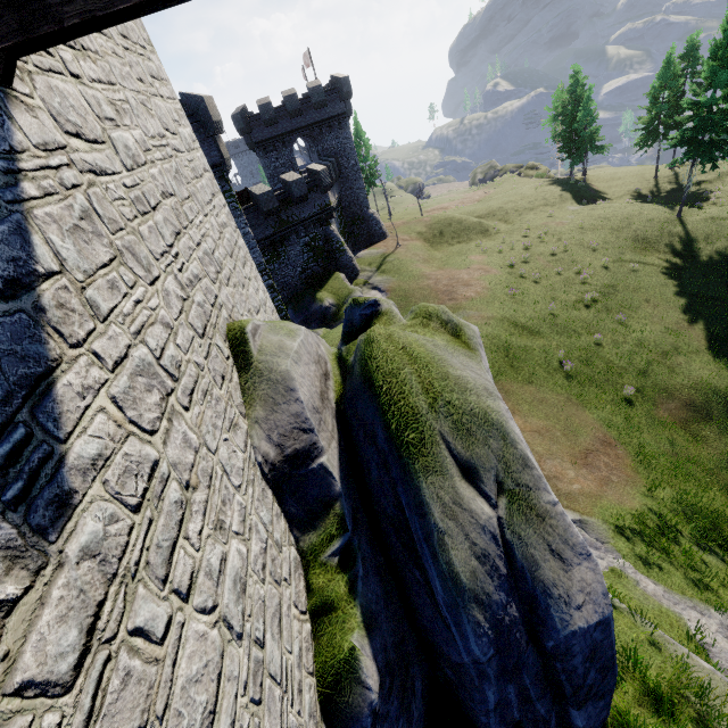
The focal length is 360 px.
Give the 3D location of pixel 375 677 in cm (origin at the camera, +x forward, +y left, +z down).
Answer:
(461, -15, 397)

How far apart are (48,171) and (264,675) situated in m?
4.68

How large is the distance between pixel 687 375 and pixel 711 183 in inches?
1390

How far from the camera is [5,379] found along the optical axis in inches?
75.5

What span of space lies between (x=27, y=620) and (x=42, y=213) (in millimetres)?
2566

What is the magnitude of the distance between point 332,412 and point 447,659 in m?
4.11

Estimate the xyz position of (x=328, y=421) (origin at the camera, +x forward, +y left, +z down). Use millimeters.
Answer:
(6441, 634, 1017)

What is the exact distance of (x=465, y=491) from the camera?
5.38 m

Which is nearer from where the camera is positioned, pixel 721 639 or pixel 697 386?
pixel 721 639

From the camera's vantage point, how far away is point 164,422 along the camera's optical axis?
3197 millimetres

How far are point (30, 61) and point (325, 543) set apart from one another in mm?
6237

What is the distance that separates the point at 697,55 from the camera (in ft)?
133

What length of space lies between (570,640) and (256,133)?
42.7m

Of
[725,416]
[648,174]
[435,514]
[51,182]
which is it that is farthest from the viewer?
[648,174]

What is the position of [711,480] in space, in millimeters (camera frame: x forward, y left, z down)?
(17812, -17005, 5706)

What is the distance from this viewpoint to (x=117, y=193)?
379 centimetres

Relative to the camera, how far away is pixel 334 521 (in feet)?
18.6

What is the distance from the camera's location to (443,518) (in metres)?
5.01

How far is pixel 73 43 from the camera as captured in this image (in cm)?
397

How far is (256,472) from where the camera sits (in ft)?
16.0

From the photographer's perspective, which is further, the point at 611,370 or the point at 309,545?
the point at 611,370

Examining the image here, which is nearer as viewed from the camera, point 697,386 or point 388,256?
point 697,386

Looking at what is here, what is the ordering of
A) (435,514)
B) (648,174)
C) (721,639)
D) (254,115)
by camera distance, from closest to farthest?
(435,514) < (721,639) < (254,115) < (648,174)
